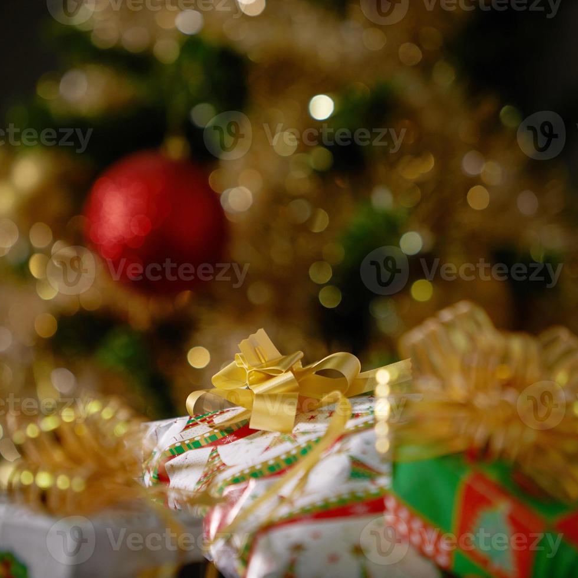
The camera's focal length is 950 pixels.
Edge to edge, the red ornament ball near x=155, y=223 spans 8.0 cm.
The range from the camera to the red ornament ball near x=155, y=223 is 49.9 cm.
